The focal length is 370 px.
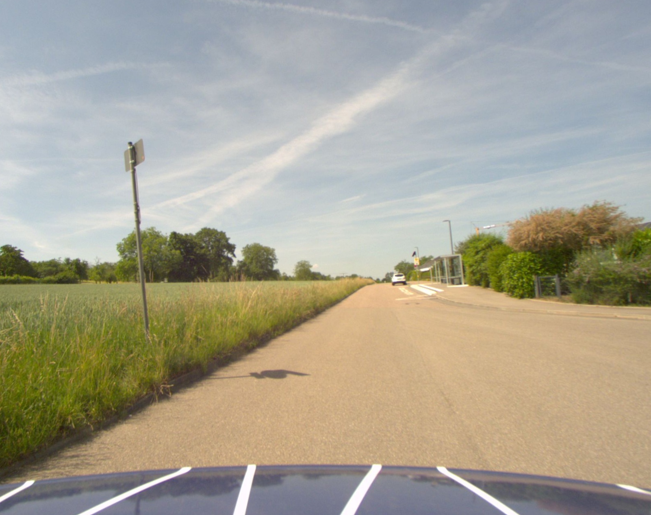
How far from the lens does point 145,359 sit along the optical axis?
476 centimetres

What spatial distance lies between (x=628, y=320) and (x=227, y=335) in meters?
14.2

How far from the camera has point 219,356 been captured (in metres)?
6.37

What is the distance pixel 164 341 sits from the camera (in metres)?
5.52

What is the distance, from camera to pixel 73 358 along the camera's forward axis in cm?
411

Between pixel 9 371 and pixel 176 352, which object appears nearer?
pixel 9 371

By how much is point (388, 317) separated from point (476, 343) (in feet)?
20.2

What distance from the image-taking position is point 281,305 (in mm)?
11220

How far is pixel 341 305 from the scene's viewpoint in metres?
22.7

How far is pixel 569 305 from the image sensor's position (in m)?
18.3

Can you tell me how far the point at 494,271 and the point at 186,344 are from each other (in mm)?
22297

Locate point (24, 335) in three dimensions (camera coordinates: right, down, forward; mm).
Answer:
(-4109, 1051, 4284)

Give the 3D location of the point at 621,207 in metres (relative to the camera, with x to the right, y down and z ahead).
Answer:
(12.90, -2.14, 19.97)

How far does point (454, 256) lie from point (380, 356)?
27490 mm

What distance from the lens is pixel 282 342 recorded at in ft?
31.4

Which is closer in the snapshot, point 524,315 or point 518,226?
point 524,315

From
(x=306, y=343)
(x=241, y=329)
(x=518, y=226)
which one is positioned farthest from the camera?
(x=518, y=226)

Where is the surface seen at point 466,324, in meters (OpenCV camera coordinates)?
(4.50, 2.29, 13.50)

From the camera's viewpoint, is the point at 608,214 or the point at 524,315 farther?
the point at 608,214

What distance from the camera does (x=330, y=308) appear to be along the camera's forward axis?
2046 cm

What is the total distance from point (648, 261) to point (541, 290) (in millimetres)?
3981

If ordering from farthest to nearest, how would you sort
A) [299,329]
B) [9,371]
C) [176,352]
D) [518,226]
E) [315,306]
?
[518,226] → [315,306] → [299,329] → [176,352] → [9,371]

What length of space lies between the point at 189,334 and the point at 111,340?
71.2 inches
